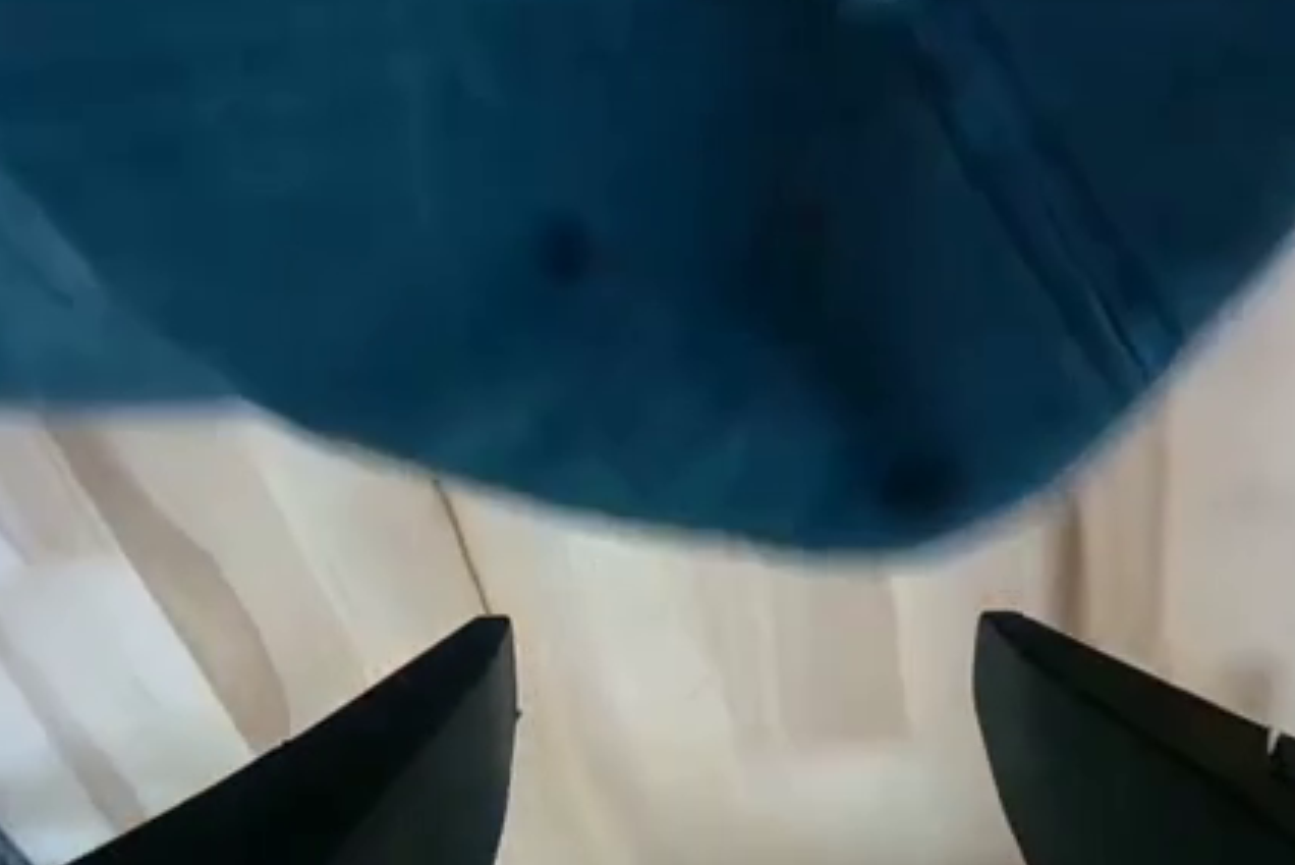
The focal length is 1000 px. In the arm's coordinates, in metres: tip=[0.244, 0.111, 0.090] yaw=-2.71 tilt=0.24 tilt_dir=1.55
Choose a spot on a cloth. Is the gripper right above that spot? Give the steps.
Cloth: pixel (725, 242)
Spot straight below the gripper: (783, 376)
Offset right in the picture ~ -0.011 m
Offset up in the picture ~ 0.023 m
Picture right, in the arm's axes = (cos(yaw), sin(yaw)) = (cos(-2.71), sin(-2.71)) = (-0.908, -0.418)
Picture up, in the arm's axes = (-sin(yaw), cos(yaw)) = (0.418, -0.908)
Move = offset right * picture right + offset up * picture up = -0.011 * (-0.908, -0.418) + 0.023 * (0.418, -0.908) = (0.020, -0.016) m
Target = tip + move = (0.244, 0.111) + (0.020, -0.016) = (0.264, 0.095) m
Distance to move = sqrt(0.020**2 + (-0.016)**2) = 0.026 m
Lined up (within 0.02 m)? 0.026 >= 0.02, so no
